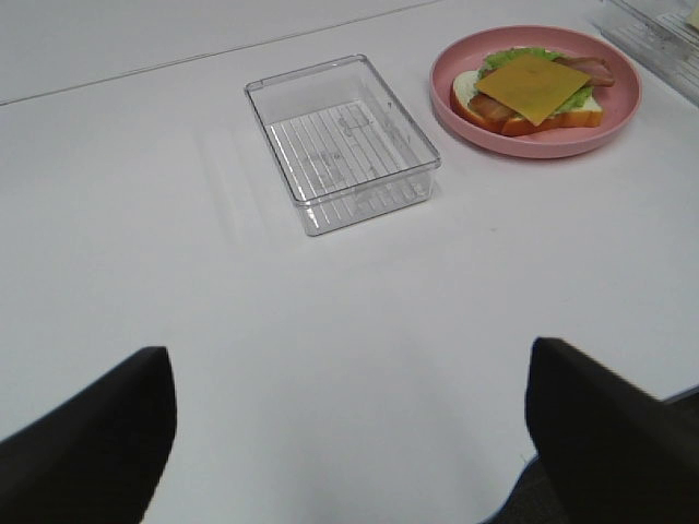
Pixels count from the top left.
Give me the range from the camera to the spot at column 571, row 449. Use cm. 10 cm.
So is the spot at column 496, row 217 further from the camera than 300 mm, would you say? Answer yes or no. Yes.
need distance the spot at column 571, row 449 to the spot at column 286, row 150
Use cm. 49 cm.
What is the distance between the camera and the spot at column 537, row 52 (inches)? 23 in.
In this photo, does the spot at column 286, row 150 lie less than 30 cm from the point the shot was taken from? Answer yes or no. No.
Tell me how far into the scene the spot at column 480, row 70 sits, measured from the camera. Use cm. 58 cm.
